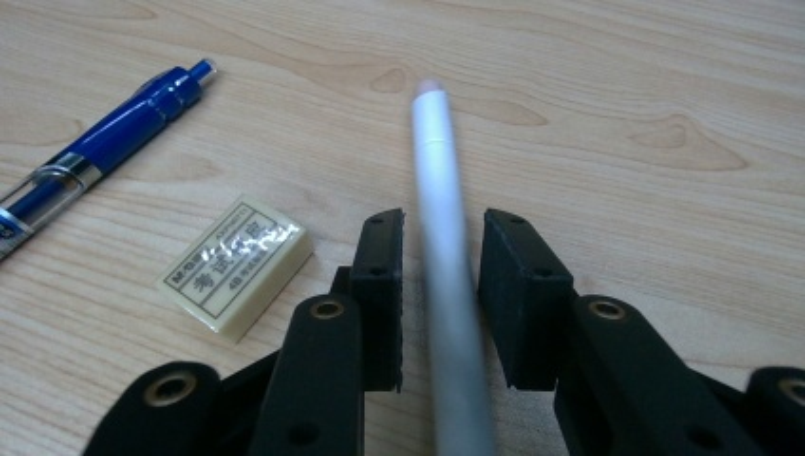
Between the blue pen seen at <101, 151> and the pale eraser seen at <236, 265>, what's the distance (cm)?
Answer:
6.4 centimetres
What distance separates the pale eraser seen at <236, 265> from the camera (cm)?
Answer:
10.0 centimetres
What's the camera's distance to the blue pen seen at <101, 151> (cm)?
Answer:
12.3 centimetres
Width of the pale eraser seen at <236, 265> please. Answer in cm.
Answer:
3.1 centimetres
